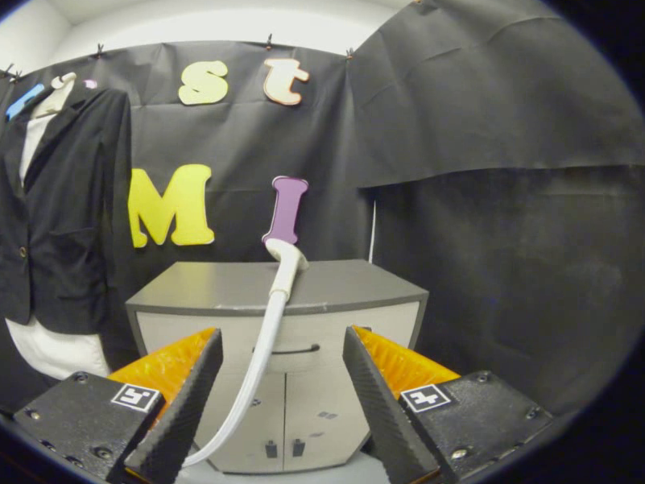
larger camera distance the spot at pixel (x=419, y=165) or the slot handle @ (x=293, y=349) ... the spot at pixel (x=419, y=165)
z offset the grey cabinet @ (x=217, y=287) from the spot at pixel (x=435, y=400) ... 15.7 inches
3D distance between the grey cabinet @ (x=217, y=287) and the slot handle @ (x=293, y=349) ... 7.9 inches
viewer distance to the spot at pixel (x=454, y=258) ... 24.3 inches
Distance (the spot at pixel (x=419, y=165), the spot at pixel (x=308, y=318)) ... 20.8 inches
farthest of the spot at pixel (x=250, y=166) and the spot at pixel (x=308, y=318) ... the spot at pixel (x=250, y=166)
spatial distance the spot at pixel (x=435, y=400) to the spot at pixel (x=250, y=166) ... 37.6 inches
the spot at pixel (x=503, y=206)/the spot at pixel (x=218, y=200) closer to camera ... the spot at pixel (x=503, y=206)
